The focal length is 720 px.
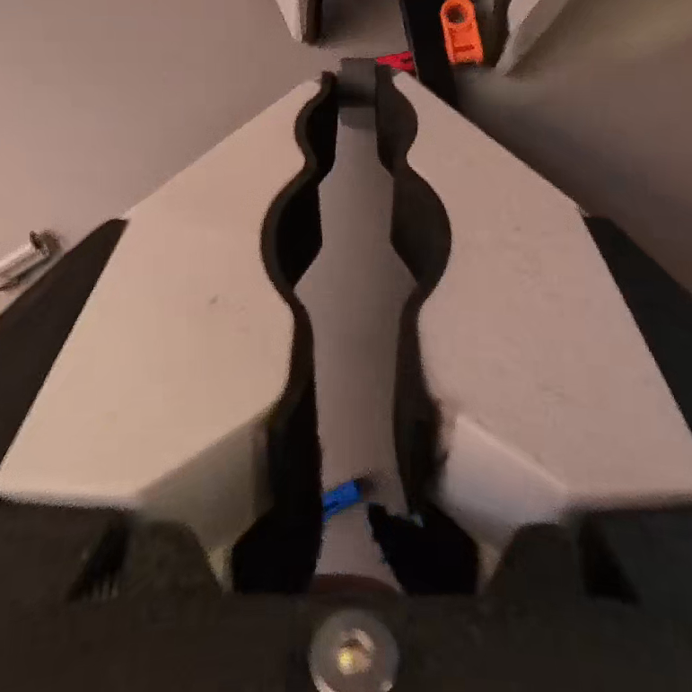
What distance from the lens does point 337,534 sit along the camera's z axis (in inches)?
7.04

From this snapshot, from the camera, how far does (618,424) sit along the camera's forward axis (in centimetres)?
7.3

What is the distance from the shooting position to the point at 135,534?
67 mm

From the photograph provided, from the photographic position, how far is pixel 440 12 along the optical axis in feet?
0.491

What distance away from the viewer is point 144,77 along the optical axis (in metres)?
0.161
